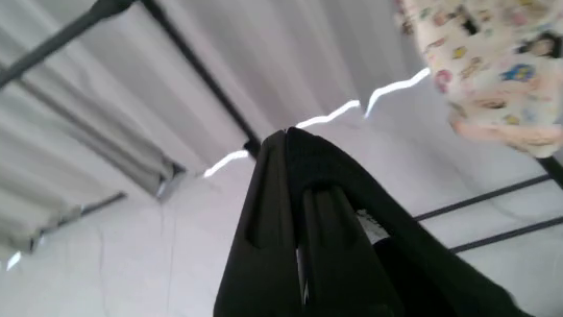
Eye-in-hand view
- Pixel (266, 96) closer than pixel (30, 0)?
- no
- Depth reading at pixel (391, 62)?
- 153.9 cm
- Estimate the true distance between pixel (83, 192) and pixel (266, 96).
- 120.1 cm
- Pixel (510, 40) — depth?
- 51.7 cm
